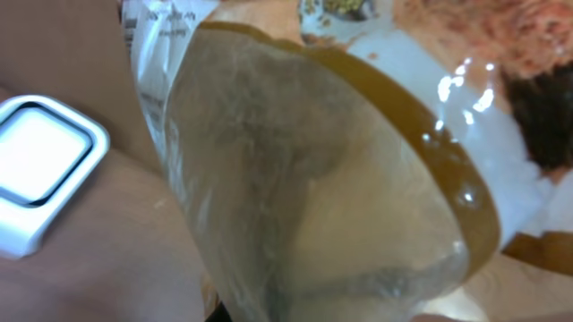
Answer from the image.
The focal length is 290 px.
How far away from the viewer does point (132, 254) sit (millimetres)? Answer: It's 327 mm away.
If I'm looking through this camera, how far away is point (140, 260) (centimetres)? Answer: Roughly 32.8 cm from the viewpoint.
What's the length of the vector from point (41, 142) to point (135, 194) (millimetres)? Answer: Looks like 120 mm.
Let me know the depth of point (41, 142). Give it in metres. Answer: Close to 0.265 m.
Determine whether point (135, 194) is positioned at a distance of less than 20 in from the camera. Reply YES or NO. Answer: YES.
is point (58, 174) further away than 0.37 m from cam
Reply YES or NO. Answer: NO.
